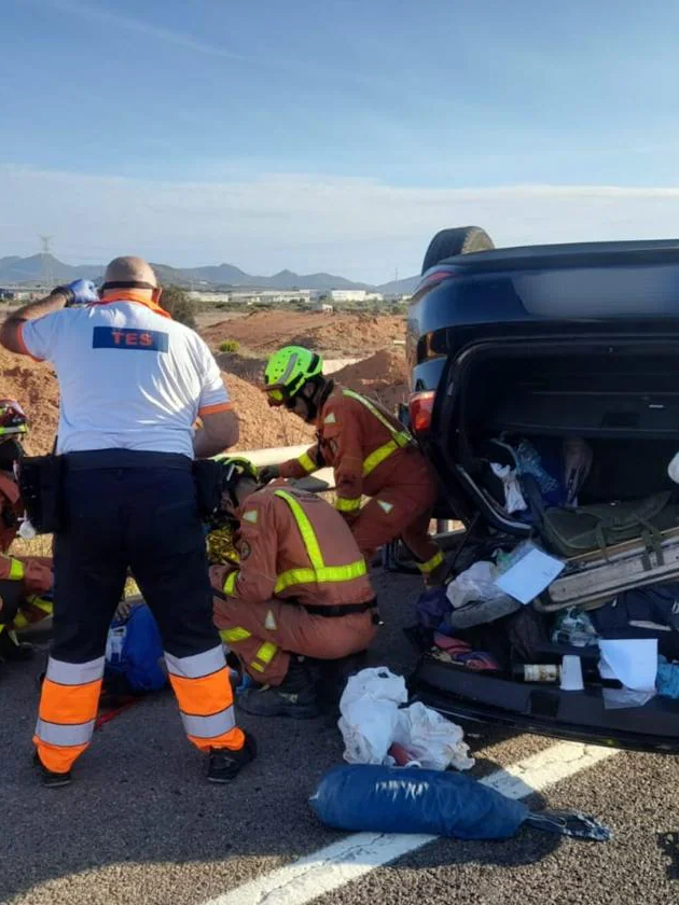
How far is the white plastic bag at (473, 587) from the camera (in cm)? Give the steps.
Edge pixels: (445, 590), (497, 577)
Physical size ≈ 21.6 cm
Size in pixels = √((497 - 445)² + (590 - 577)²) = 54 px
Focal length ≈ 960 px
Distance from the camera = focal length × physical size / size in pixels = 960 × 21.6 / 54 = 384.0 cm
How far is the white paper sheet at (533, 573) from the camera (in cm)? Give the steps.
Edge pixels: (548, 553), (507, 595)
Physical size ≈ 22.8 cm
Size in pixels = √((548 - 507)² + (595 - 553)²) = 59 px
Distance from the camera = focal length × physical size / size in pixels = 960 × 22.8 / 59 = 371.0 cm
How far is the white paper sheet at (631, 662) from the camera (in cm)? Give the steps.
Edge pixels: (598, 666), (658, 666)
Physical size ≈ 21.3 cm
Size in pixels = 658 - 598 = 60 px
Distance from the camera = focal length × physical size / size in pixels = 960 × 21.3 / 60 = 340.8 cm
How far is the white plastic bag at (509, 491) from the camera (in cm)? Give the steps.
Edge pixels: (496, 462), (514, 515)
Physical size ≈ 25.0 cm
Size in pixels = √((514 - 496)² + (515 - 462)²) = 56 px
Distance from the camera = focal length × physical size / size in pixels = 960 × 25.0 / 56 = 428.6 cm
